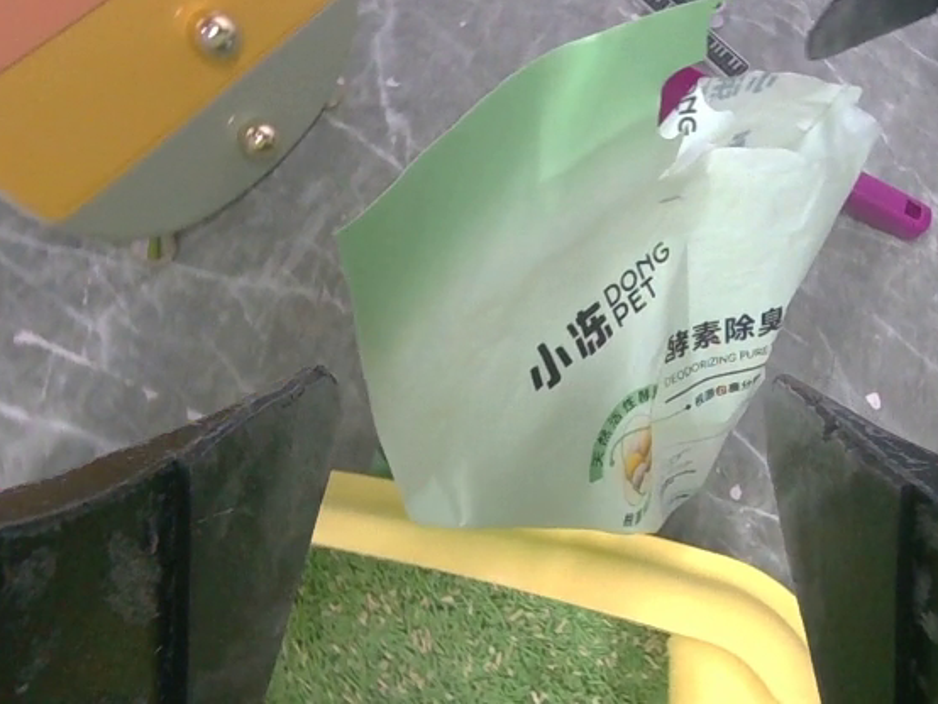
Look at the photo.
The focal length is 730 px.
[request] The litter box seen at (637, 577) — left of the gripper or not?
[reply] No.
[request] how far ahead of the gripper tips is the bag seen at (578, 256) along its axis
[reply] Approximately 65 mm.
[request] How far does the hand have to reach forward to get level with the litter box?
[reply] Approximately 15 mm.
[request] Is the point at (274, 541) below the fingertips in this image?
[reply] Yes.
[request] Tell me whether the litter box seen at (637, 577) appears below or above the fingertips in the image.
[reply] Below.
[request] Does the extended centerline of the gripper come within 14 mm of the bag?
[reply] No.
